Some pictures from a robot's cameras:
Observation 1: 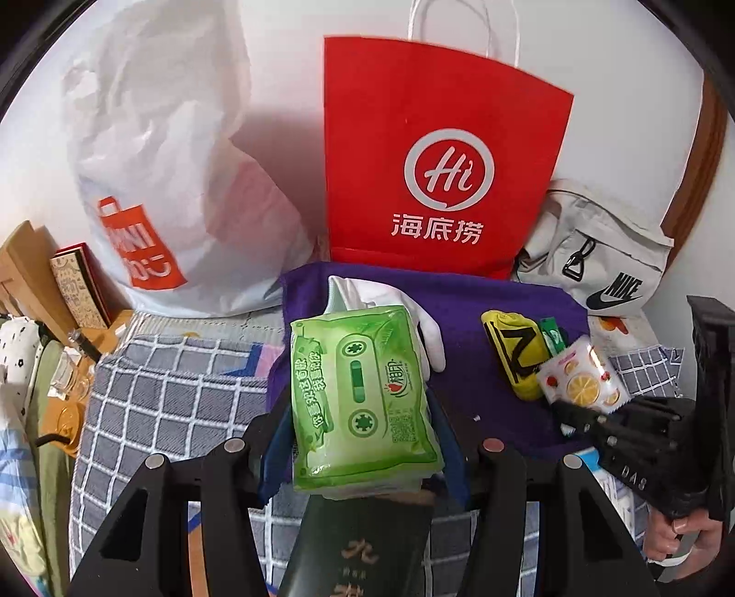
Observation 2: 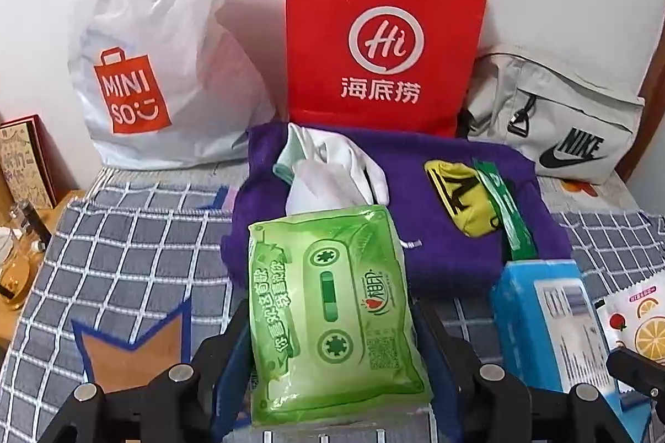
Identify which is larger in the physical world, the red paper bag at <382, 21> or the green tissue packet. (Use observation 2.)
the red paper bag
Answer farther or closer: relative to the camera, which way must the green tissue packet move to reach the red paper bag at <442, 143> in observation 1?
farther
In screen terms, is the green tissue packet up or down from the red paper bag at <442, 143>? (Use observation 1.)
down
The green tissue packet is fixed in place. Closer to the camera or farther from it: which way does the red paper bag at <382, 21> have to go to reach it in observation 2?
closer
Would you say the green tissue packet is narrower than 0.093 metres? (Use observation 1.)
yes
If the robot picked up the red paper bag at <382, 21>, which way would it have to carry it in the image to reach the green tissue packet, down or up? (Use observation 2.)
down
